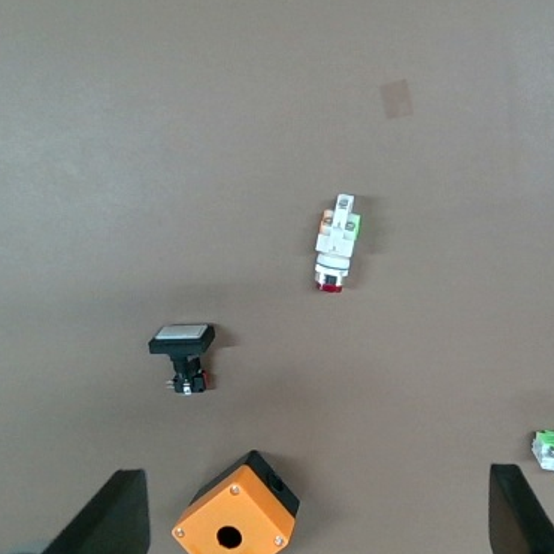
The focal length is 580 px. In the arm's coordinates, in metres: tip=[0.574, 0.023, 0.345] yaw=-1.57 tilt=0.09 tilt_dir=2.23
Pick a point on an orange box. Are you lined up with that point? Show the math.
Orange box: pixel (239, 517)
Going straight down, the gripper lands at: (377, 273)
Error right in the image ~ -0.117 m
Error up in the image ~ -0.197 m
Image right, in the arm's axes = (cos(yaw), sin(yaw)) = (cos(-1.57), sin(-1.57)) = (0.001, -1.000)
Image up, in the arm's axes = (-sin(yaw), cos(yaw)) = (1.000, 0.001)
Move = error right * image right + error up * image up = -0.117 * (0.001, -1.000) + (-0.197) * (1.000, 0.001) = (-0.197, 0.117) m
Target = tip + move = (0.574, 0.023) + (-0.197, 0.117) = (0.377, 0.140) m
Distance to move = sqrt((-0.197)**2 + 0.117**2) = 0.229 m
Lined up (within 0.02 m)? 0.229 >= 0.02, so no
